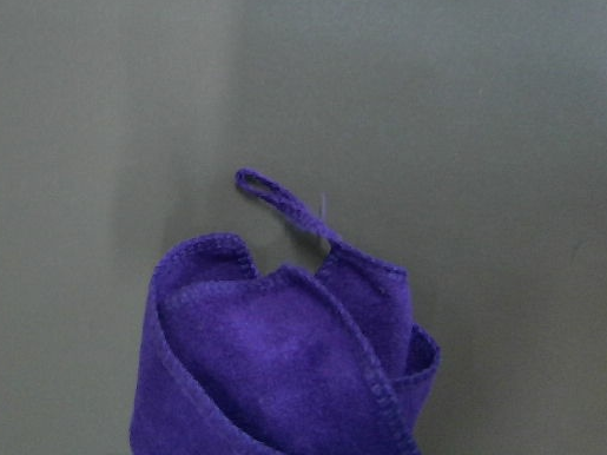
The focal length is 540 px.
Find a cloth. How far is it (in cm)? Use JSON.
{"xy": [288, 361], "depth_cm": 16.8}
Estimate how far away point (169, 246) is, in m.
0.23
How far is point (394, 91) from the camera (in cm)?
21.3
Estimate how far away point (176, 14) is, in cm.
22.5
